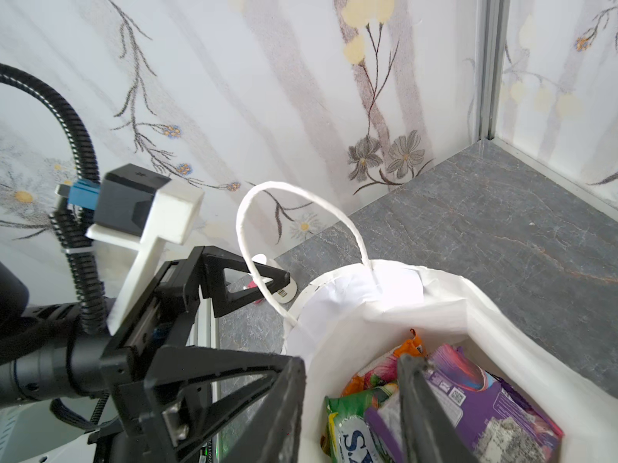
**Question:** If the purple packet at pixel (490, 400) is the target, is a rightward correction in the camera view the wrong move?
**Answer:** No.

**Question:** Suppose a fan blew on the purple packet at pixel (490, 400) from the side that faces away from the centre of the picture. Which way would it get pushed, left or right?
**Answer:** Left.

